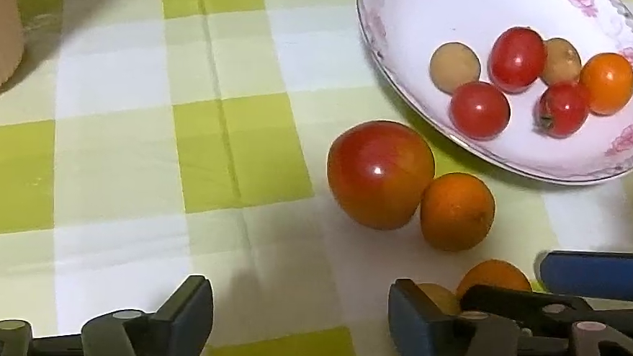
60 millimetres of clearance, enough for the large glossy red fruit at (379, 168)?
yes
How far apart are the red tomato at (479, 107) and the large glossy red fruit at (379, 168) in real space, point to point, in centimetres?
Straight line: 6.4 centimetres.
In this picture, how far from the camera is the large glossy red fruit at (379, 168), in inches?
Close to 8.0 inches.
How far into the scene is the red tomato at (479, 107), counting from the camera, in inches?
The camera is 9.1 inches from the red tomato at (479, 107).
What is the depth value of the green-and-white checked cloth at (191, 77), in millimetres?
I'd say 255 millimetres.
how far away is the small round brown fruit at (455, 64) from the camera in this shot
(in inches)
That's 9.7 inches.
